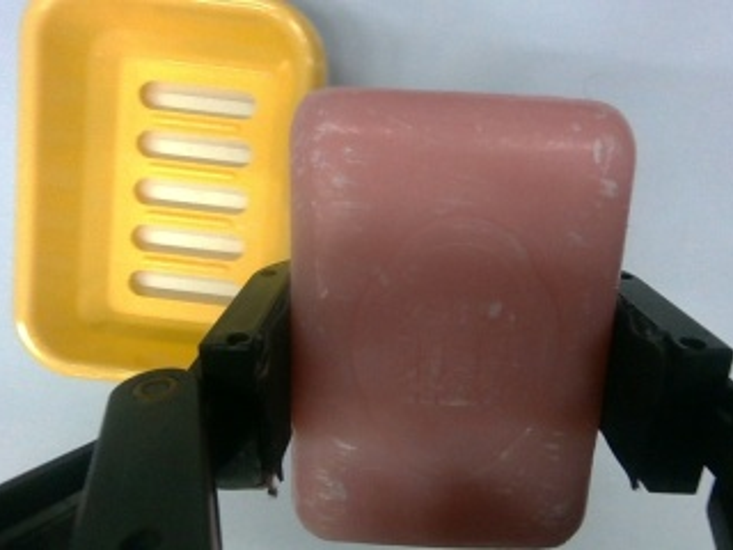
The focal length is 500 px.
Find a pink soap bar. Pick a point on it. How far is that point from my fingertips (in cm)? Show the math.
Where the fingertips would meet: at (427, 313), depth ~ 11.2 cm
Pink soap bar: at (461, 189), depth ~ 6.4 cm
Ahead = object depth - fingertip depth = 6.4 - 11.2 = -4.8 cm
Right of the fingertips ~ 0.0 cm
Down from the fingertips ~ -1.9 cm
Distance = sqrt(ahead**2 + right**2 + down**2) = sqrt((-4.8)**2 + 0.0**2 + (-1.9)**2) = 5.2 cm
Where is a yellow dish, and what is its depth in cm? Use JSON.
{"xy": [168, 83], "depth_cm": 17.5}
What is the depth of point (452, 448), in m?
0.073
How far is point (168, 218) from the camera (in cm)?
18.2
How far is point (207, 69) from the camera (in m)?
0.174
